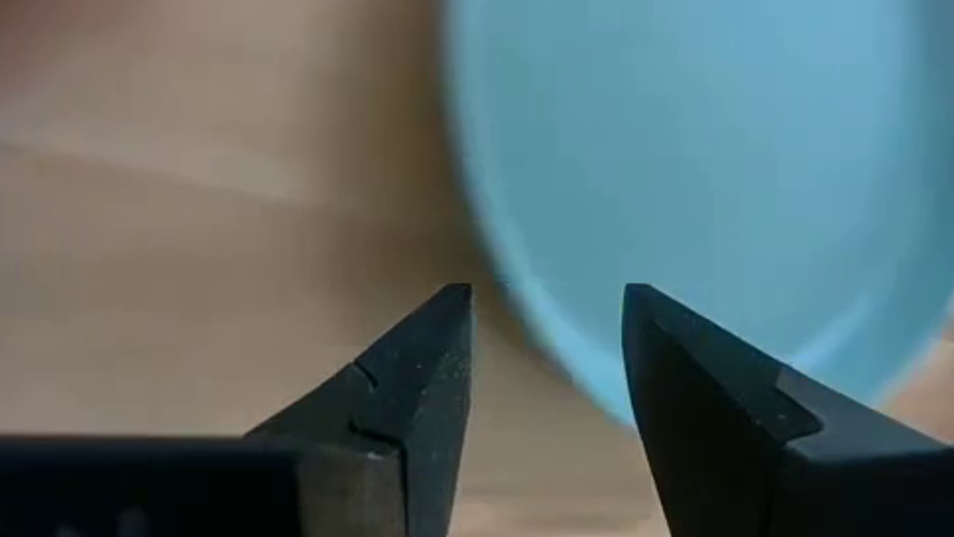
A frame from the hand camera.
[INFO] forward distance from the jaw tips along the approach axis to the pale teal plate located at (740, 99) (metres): 0.059
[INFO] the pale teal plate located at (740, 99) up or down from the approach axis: up
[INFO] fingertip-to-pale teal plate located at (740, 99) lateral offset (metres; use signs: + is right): 0.049
